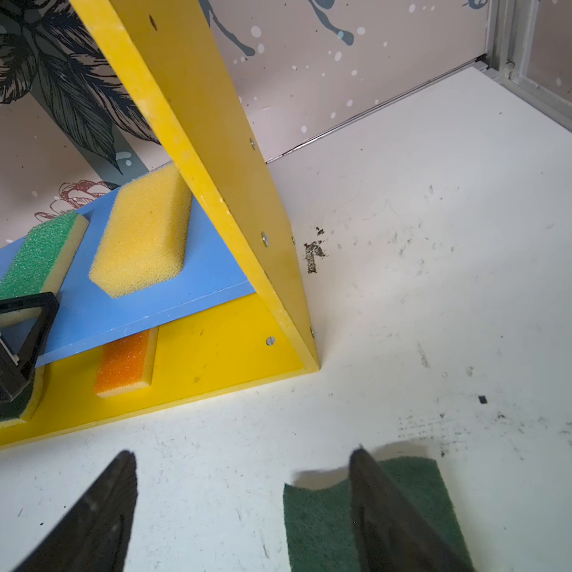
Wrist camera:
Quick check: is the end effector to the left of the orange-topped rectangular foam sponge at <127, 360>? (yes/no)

no

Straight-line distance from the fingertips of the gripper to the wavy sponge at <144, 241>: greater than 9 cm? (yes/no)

yes

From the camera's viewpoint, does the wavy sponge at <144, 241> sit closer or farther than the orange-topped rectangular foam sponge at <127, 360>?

closer

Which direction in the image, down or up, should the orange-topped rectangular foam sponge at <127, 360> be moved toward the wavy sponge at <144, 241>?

up

